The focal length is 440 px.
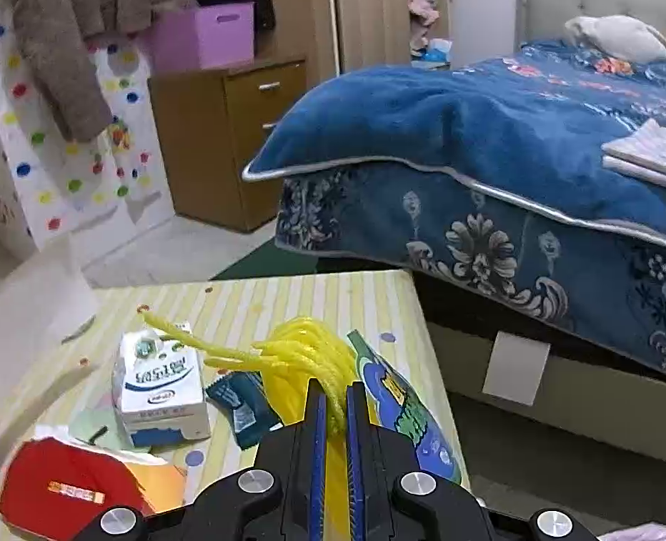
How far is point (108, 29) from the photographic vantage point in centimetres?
119.5

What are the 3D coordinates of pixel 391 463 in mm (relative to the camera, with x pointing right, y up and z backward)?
(12, -39, -84)

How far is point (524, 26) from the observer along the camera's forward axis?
1.941 m

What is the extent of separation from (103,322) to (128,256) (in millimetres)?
1177

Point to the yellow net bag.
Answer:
(302, 367)

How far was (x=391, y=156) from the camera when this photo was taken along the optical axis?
520 millimetres

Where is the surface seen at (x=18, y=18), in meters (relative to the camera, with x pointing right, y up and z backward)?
(-0.925, 0.756, -0.894)

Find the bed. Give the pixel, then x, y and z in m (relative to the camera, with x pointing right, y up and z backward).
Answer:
[617,203], at (0.295, 0.073, -0.387)

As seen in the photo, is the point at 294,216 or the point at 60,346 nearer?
the point at 60,346

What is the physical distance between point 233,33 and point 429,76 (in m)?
1.079

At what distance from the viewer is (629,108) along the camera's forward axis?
60.4 centimetres

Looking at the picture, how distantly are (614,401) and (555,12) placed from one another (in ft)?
6.818

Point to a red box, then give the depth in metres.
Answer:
[66,489], 0.237 metres

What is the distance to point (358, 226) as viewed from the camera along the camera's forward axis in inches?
24.48

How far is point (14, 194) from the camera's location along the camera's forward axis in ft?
3.984

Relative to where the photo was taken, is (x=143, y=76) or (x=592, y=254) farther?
(x=143, y=76)

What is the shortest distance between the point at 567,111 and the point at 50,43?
1.330m

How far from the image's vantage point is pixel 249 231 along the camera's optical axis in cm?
157.7

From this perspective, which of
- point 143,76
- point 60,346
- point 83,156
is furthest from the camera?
point 143,76

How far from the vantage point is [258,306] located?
46.4cm
